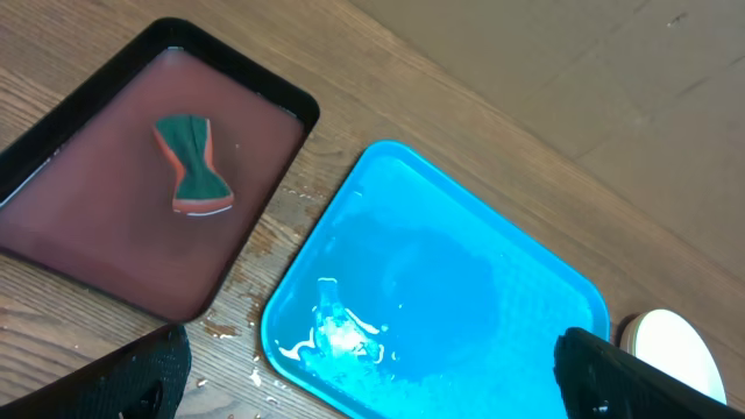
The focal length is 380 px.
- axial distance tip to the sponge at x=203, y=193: 23.8 centimetres
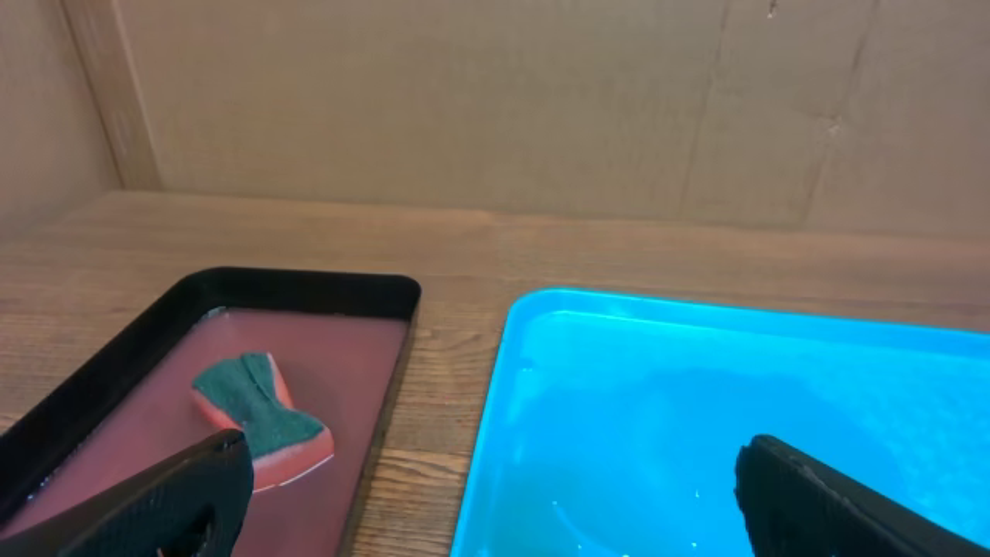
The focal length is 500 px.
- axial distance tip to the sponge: 16.2 centimetres
